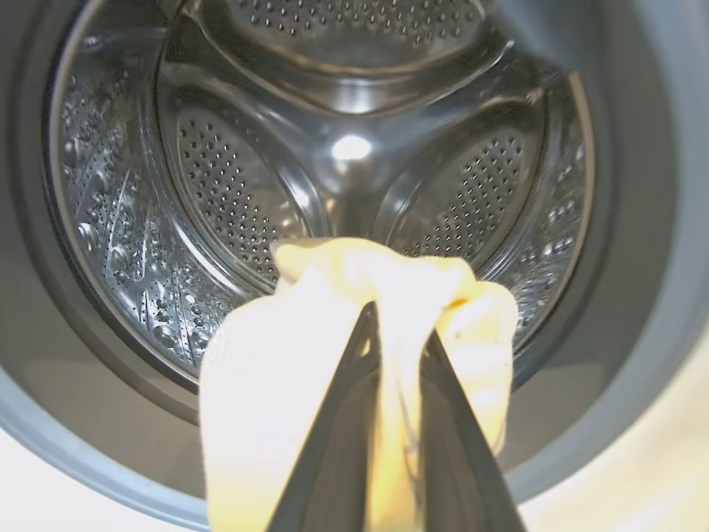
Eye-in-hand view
greater camera distance (the surface at (651,242), the surface at (588,490)) = the surface at (588,490)
greater camera distance (the surface at (106,510), the surface at (655,187)) = the surface at (106,510)
greater camera distance (the surface at (176,440), the surface at (77,484)) = the surface at (176,440)
the surface at (99,419) z distance from camera = 8.0 inches
true distance the surface at (651,242) to the surface at (106,510) = 11.2 inches
